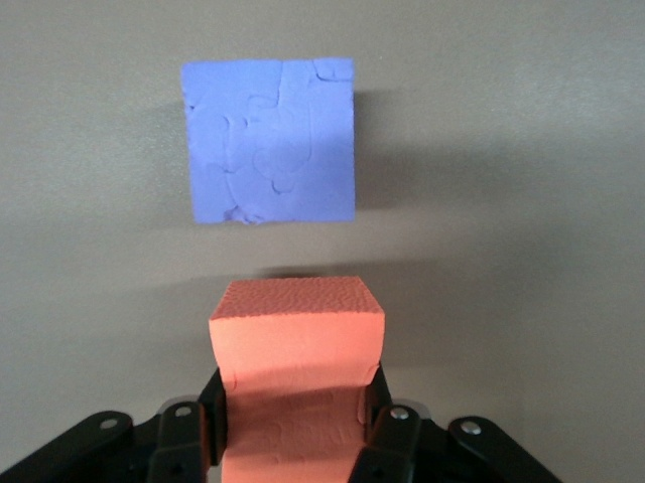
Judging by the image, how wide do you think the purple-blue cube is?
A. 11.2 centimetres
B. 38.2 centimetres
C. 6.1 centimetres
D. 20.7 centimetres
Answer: C
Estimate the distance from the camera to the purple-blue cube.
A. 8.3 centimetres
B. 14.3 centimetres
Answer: B
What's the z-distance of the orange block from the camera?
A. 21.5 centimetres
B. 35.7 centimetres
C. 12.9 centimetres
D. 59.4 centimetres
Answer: C
